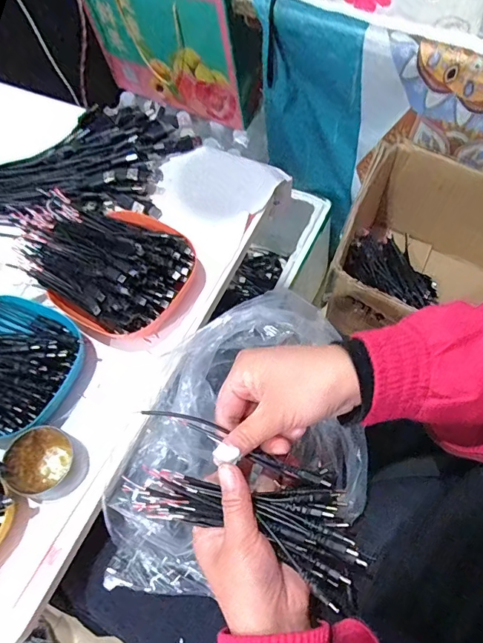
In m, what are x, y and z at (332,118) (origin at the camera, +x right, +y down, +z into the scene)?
(0.164, -0.321, 0.795)

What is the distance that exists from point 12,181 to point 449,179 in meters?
0.61

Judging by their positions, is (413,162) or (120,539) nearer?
(120,539)

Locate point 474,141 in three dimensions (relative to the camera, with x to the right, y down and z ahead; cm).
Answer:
(35.6, -25.8, 67.4)

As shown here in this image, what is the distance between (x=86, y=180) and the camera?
22.58 inches

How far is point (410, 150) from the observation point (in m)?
0.71

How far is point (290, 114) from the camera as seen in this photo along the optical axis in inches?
32.69

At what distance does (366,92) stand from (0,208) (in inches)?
20.91

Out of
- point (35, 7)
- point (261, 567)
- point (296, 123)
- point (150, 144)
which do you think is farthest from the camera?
point (35, 7)

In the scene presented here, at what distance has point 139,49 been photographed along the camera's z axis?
3.345ft

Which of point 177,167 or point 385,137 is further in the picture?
point 385,137

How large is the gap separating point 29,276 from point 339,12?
21.05 inches

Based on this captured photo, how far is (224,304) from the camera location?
95.1 centimetres

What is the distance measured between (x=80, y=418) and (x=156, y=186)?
0.961 feet

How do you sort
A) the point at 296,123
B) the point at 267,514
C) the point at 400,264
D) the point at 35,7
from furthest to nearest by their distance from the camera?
the point at 35,7, the point at 296,123, the point at 400,264, the point at 267,514

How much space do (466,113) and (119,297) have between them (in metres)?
0.56

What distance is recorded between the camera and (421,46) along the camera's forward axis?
63.2 centimetres

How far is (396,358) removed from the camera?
0.923 feet

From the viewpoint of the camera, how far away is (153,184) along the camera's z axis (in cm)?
57.6

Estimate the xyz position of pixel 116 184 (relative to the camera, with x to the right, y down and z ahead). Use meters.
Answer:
(-0.132, -0.141, 0.567)

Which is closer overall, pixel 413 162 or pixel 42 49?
pixel 413 162

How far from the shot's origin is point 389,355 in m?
0.28

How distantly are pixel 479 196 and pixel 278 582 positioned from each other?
691 millimetres
